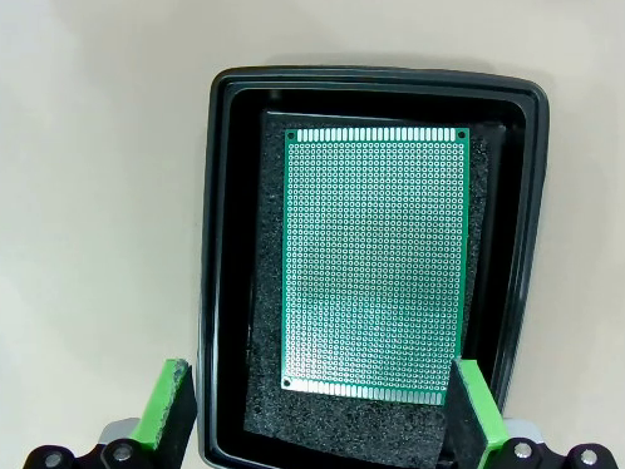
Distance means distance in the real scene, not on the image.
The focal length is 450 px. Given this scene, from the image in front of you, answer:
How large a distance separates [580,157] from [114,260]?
0.250m

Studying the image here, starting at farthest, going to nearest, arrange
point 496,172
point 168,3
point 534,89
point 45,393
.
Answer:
1. point 45,393
2. point 168,3
3. point 496,172
4. point 534,89

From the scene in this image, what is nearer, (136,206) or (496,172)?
(496,172)

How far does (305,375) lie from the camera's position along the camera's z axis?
20.5cm

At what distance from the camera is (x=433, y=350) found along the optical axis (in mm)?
190

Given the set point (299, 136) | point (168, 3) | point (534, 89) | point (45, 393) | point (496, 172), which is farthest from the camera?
point (45, 393)

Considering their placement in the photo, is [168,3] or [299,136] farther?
[168,3]

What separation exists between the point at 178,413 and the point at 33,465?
0.044m

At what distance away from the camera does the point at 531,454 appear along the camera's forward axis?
0.290ft

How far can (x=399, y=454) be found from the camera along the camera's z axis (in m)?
0.196

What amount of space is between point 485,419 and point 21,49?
0.347m

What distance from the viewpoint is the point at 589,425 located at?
0.183m

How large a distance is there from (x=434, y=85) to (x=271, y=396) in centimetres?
15.9

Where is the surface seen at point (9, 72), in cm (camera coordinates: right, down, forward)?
(-22.0, -12.0, 26.3)

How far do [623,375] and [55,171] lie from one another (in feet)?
1.120

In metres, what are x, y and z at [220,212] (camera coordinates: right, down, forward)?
(-0.040, -0.010, 0.193)

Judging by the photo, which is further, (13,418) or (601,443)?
(13,418)

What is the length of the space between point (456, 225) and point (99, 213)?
19.5 centimetres

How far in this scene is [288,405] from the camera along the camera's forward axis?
20.9cm

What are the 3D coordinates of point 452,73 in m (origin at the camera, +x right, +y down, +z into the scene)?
(0.054, -0.063, 0.163)

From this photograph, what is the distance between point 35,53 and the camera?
255 millimetres

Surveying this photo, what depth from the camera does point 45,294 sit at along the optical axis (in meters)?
0.264

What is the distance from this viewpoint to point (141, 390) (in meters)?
0.248
